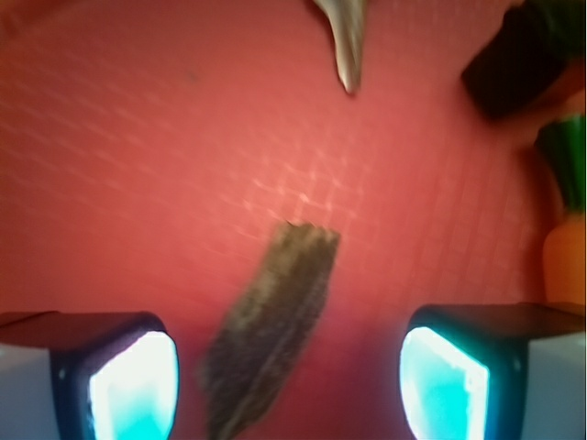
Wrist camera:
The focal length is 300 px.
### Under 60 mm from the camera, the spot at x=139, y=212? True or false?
False

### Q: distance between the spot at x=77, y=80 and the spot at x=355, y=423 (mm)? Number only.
159

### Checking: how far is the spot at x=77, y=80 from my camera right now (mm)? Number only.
110

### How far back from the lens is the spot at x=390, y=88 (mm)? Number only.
109

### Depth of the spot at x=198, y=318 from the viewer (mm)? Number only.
100

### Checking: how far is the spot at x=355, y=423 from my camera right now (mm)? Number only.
96

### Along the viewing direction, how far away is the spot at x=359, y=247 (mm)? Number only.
103

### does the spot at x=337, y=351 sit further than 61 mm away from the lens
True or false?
True

